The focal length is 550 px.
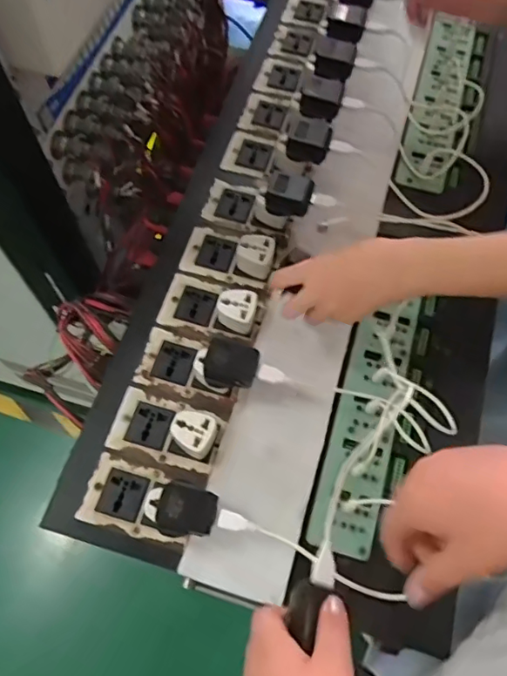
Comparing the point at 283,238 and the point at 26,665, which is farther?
the point at 26,665

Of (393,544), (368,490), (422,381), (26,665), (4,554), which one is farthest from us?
(4,554)

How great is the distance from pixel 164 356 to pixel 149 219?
0.752 feet

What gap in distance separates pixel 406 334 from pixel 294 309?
15.6cm

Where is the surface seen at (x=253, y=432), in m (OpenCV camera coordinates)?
(0.000, 0.090, 0.517)

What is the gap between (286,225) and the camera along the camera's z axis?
624 millimetres

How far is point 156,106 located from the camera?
717mm

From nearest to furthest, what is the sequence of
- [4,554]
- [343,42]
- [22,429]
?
[343,42], [4,554], [22,429]

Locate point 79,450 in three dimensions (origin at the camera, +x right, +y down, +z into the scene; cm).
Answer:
(-16.5, 10.8, 51.9)

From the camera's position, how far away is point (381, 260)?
0.452 m

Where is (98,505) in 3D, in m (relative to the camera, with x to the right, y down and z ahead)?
(-0.142, 0.153, 0.497)

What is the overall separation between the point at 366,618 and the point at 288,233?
398 mm

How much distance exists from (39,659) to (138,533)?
3.112 ft

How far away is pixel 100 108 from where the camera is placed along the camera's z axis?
0.661 m

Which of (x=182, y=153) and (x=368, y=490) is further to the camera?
(x=182, y=153)

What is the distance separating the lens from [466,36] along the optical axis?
75.5 centimetres

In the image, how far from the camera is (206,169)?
2.261 feet

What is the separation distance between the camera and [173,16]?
2.460 feet

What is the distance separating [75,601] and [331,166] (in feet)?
3.905

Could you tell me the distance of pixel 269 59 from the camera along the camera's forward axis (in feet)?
2.434

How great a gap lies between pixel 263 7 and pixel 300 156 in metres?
0.458

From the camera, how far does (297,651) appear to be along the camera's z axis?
1.070 feet

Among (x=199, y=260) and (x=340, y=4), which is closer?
(x=199, y=260)
